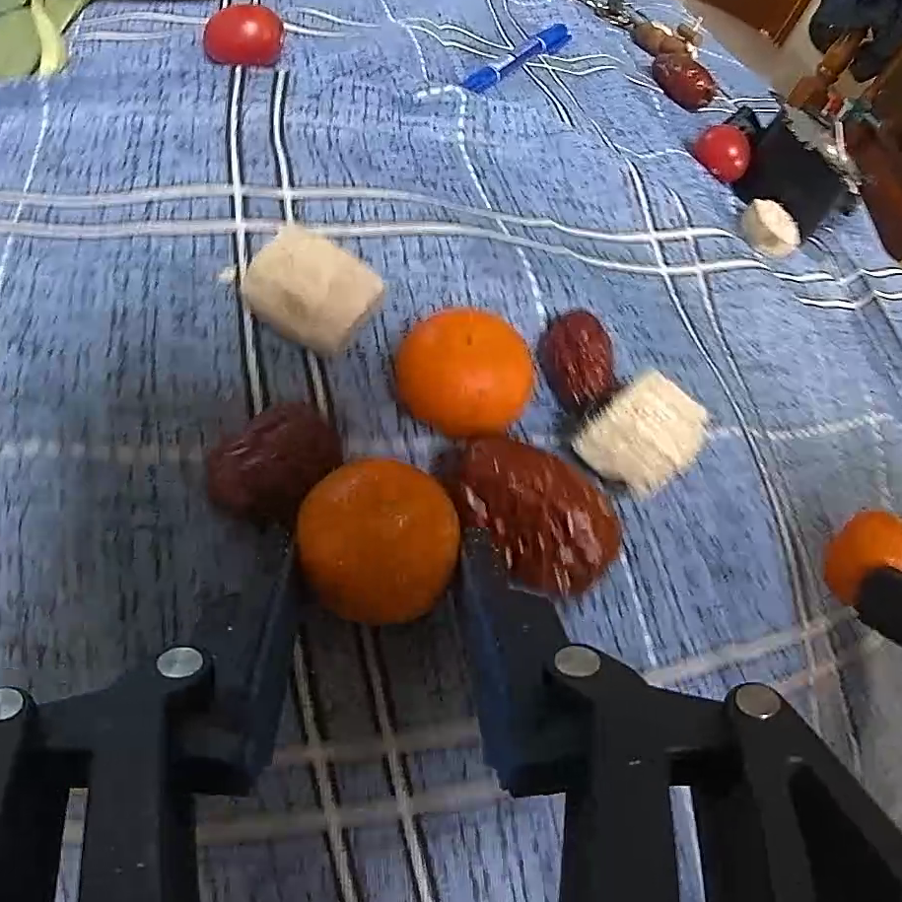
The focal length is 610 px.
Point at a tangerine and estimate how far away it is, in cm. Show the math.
Position in the image: (379, 525)
Endpoints: (378, 458), (378, 624)
Span in the image = 624 - 458 = 166 px
Actual span ~ 3.2 cm
Distance = focal length * actual span / span in the image = 610 * 3.2 / 166 = 11.8 cm
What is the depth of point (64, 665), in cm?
10.3
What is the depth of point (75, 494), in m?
0.121
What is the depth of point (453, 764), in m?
0.111
